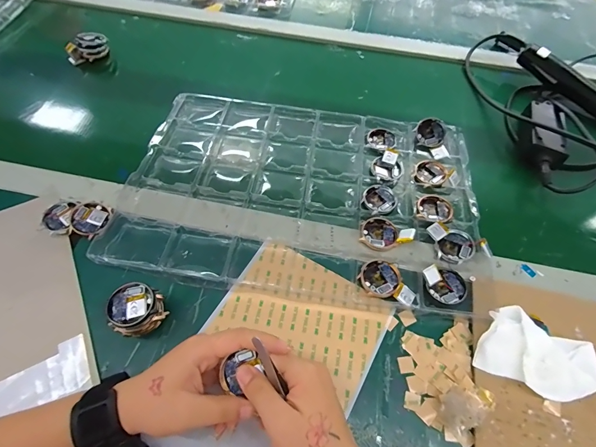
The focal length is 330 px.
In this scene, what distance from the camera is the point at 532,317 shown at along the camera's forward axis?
1.146 feet

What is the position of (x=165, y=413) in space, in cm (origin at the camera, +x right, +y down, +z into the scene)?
(-10.1, 14.4, 24.8)

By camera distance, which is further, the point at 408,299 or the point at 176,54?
the point at 176,54

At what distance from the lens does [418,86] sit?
1.927ft

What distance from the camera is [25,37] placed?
640mm

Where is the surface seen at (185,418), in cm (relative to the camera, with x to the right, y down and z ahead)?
(-8.5, 14.8, 24.7)

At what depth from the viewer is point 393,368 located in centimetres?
33.2

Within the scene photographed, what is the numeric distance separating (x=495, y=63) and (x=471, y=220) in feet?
1.28

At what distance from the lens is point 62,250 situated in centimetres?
38.5

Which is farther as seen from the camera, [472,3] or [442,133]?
[472,3]

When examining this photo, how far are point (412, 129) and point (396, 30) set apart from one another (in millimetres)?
282

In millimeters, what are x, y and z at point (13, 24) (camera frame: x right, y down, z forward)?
(-551, -385, 631)

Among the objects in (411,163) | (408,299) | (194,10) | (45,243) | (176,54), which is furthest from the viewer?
(194,10)

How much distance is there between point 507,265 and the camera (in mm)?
393

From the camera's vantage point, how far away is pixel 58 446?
26.4 cm

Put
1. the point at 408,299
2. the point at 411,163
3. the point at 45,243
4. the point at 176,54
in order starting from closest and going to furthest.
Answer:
the point at 408,299, the point at 45,243, the point at 411,163, the point at 176,54

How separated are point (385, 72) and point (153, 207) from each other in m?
0.47

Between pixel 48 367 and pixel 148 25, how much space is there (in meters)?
0.62

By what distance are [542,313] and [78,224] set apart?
0.54 m

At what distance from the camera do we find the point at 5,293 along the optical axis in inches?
14.25

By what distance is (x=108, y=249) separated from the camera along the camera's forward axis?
0.37 metres

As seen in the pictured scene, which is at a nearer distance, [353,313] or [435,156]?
[353,313]

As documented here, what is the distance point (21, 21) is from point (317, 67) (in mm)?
584
